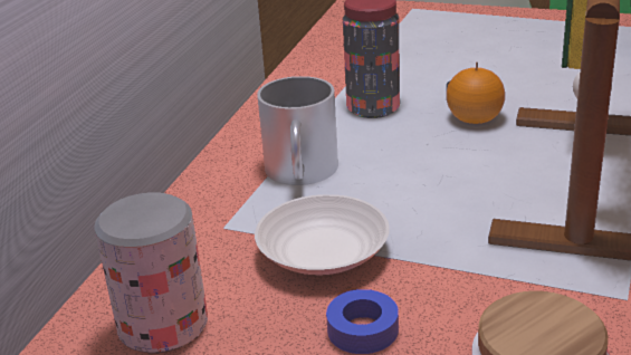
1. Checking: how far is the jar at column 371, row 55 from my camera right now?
100.0 cm
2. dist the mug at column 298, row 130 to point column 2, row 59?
30.5 cm
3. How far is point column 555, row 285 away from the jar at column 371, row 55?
36.9 cm
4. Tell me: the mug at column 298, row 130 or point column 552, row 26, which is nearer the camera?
The mug at column 298, row 130
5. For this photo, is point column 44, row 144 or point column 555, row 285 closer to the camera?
Point column 555, row 285
